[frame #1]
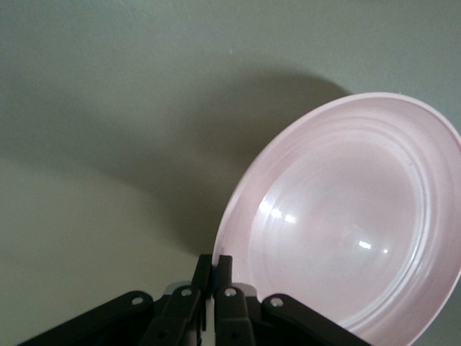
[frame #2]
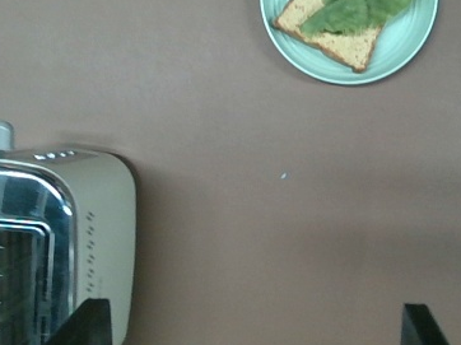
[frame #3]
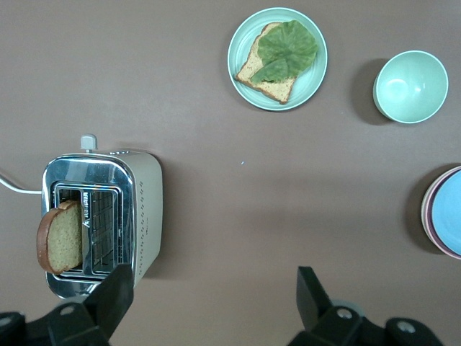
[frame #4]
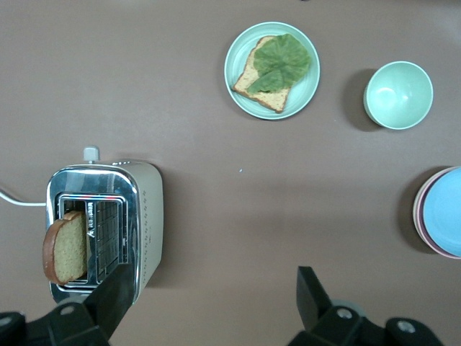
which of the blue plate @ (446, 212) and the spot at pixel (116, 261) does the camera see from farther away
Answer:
The blue plate @ (446, 212) sits farther back.
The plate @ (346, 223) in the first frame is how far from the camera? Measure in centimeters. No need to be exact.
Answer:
20 centimeters from the camera.
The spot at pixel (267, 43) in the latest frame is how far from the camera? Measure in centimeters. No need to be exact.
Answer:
I'd say 57 centimeters.
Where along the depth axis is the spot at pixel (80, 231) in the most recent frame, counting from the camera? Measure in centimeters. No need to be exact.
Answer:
About 45 centimeters.
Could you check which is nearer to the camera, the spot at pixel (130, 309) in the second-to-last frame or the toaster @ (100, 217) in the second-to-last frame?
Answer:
Going with the toaster @ (100, 217) in the second-to-last frame.
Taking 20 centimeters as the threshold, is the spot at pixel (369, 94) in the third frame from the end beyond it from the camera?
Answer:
Yep.
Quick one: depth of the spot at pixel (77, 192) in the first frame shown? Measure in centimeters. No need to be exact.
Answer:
Maybe 25 centimeters.
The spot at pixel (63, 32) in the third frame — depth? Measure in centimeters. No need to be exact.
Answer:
The spot at pixel (63, 32) in the third frame sits about 58 centimeters away.
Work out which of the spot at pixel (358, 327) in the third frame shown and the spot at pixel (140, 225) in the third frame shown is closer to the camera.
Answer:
The spot at pixel (358, 327) in the third frame shown is in front.
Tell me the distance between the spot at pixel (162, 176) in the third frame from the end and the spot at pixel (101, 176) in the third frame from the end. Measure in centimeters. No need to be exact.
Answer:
Around 10 centimeters.
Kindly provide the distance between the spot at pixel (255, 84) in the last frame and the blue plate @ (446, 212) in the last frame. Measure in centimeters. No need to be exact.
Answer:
Roughly 49 centimeters in a straight line.
